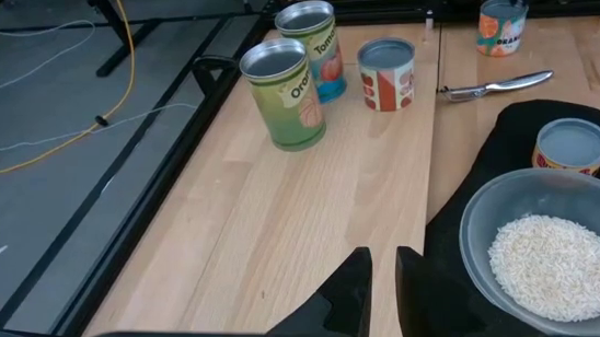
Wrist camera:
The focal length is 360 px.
(1) If you reflected this image in a mirror held along its bottom edge, would the reflection show the green-labelled can located at x=275, y=69 to the left or right of the orange-patterned can located at x=575, y=146?
Solution: Left.
(2) If I'm looking into the lens and want the green-labelled can located at x=275, y=69 moved next to the orange-patterned can located at x=575, y=146, do I move it to my left or right?
Solution: Left.
